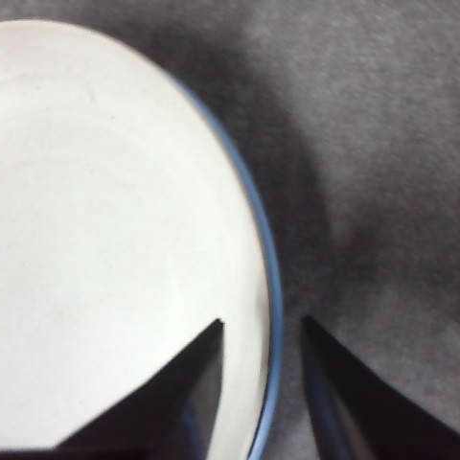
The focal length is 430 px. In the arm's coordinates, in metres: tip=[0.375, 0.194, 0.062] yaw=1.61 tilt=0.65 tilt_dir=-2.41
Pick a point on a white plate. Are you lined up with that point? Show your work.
White plate: pixel (104, 227)
Going straight down, the gripper lands at: (264, 332)
Error right in the image ~ -0.072 m
Error up in the image ~ 0.033 m
Image right, in the arm's axes = (cos(yaw), sin(yaw)) = (cos(1.61), sin(1.61)) = (-0.039, 0.999)
Image up, in the arm's axes = (-sin(yaw), cos(yaw)) = (-0.999, -0.039)
Move = error right * image right + error up * image up = -0.072 * (-0.039, 0.999) + 0.033 * (-0.999, -0.039) = (-0.030, -0.073) m
New position = tip + move = (0.375, 0.194) + (-0.030, -0.073) = (0.345, 0.121) m
Distance to move = sqrt((-0.030)**2 + (-0.073)**2) = 0.079 m
Lined up (within 0.02 m)? 0.079 >= 0.02, so no
